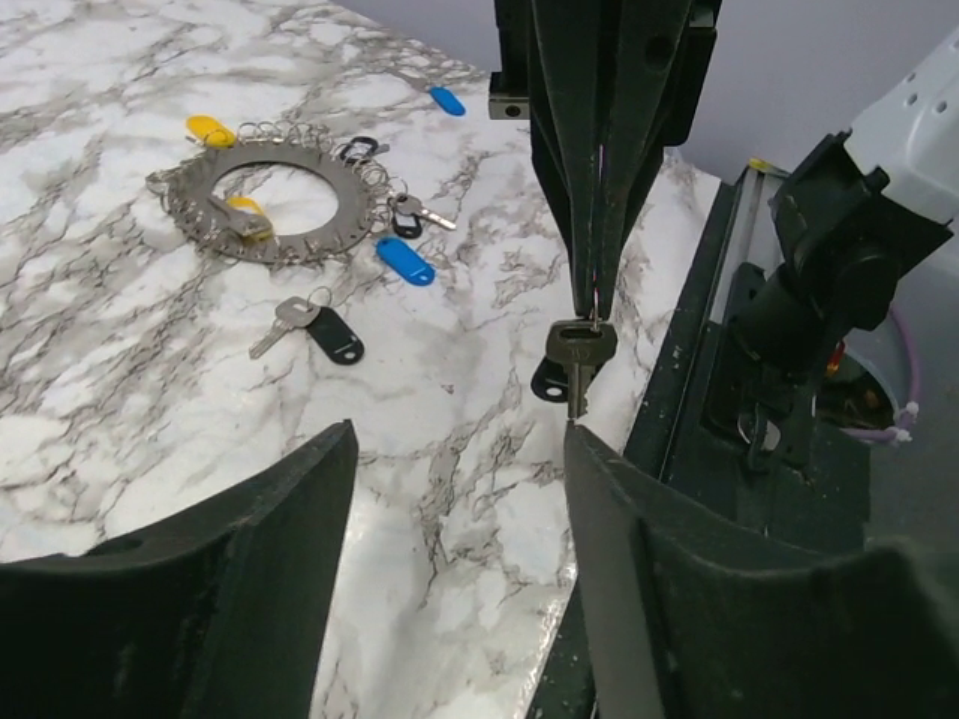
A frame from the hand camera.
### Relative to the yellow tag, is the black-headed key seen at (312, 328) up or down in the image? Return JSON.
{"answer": "down"}

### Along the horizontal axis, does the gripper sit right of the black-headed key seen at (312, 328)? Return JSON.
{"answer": true}

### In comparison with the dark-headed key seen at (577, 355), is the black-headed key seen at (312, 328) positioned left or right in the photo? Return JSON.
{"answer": "left"}

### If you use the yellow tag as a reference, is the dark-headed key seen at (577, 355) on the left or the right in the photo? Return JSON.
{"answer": "right"}

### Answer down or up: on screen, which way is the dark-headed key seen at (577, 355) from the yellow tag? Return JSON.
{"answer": "down"}

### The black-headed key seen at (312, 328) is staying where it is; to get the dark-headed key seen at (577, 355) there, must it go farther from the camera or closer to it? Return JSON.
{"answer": "farther"}

